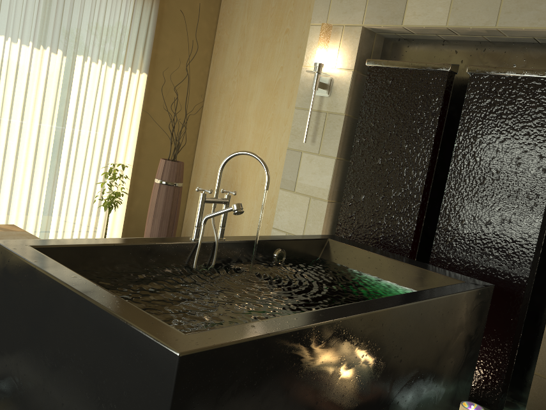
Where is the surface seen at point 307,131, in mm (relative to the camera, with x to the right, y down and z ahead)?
(245, -522, 4014)

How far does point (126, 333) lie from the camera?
1.51 metres

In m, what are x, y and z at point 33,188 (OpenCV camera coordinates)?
(-1.80, -0.13, 4.28)

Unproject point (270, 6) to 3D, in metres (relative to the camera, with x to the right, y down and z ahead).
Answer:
(-0.02, -1.71, 4.86)

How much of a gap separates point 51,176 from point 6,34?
42.3 inches

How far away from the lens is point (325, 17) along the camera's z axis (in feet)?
13.4

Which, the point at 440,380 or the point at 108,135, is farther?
the point at 108,135

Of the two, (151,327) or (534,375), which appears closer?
(151,327)

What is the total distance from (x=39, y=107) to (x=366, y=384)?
3252 millimetres

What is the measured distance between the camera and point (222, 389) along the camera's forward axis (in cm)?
151

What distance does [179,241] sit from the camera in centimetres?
260

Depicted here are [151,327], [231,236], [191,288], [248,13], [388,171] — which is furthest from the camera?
[248,13]

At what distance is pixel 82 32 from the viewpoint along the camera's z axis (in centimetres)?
431

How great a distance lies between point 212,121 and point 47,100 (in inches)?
61.0

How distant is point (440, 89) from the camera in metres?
3.50

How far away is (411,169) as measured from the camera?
3611 mm

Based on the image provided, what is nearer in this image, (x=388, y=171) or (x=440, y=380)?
(x=440, y=380)

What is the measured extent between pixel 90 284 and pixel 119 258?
24.1 inches

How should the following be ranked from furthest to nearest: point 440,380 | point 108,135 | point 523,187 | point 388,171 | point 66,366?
point 108,135 > point 388,171 > point 523,187 > point 440,380 > point 66,366

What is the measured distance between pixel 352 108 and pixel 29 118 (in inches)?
92.5

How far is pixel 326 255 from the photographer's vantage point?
3421 millimetres

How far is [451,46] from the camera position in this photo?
148 inches

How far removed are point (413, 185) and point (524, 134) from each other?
73 cm
